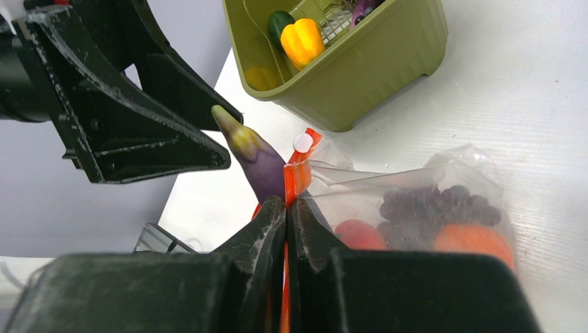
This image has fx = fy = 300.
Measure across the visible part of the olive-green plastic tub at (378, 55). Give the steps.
Real span ≈ 28.5 cm
Opposite edges: (237, 65), (439, 65)
Apparent span = 439 - 237 = 202 px
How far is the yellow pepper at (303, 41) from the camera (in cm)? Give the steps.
Real span ≈ 6.5 cm
Opposite edges: (286, 52), (319, 32)
Apparent span = √((319 - 286)² + (52 - 32)²) = 39 px
Distance = focal length · real span / apparent span = 300 · 6.5 / 39 = 50.0 cm
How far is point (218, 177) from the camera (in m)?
0.66
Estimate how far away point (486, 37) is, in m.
0.40
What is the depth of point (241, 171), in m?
0.62
